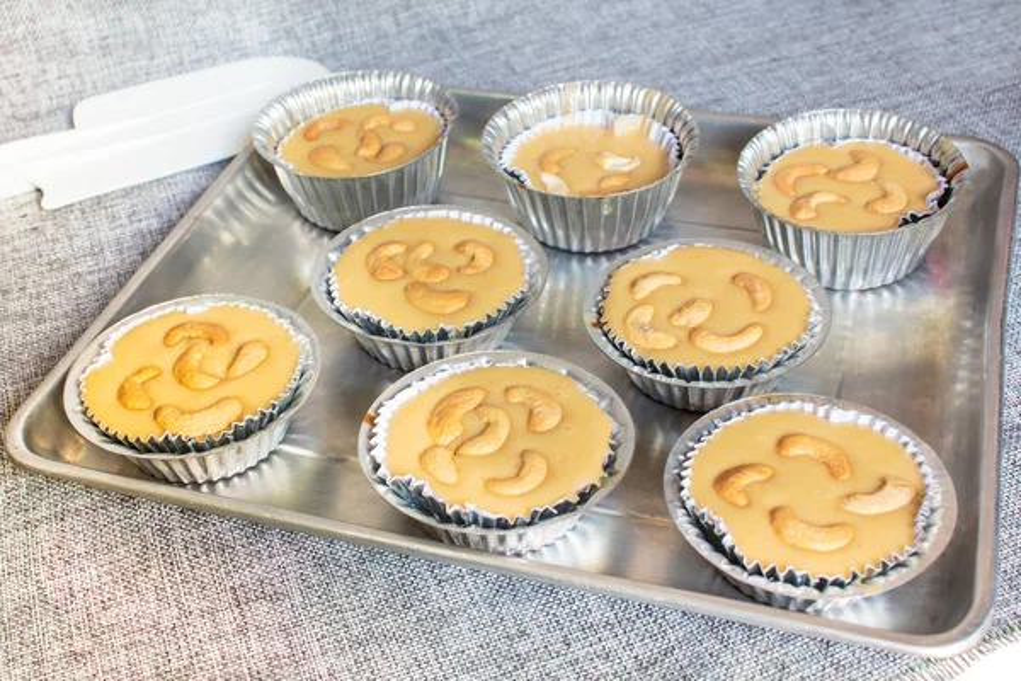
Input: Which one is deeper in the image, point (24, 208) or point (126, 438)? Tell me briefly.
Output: Point (24, 208).
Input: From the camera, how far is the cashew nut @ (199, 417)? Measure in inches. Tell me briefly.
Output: Approximately 19.6 in.
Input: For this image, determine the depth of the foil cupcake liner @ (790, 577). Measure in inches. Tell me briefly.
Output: It's roughly 17.5 in from the lens.
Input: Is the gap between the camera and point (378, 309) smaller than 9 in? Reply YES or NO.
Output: NO
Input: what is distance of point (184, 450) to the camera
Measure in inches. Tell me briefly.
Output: 19.5 in from the camera.
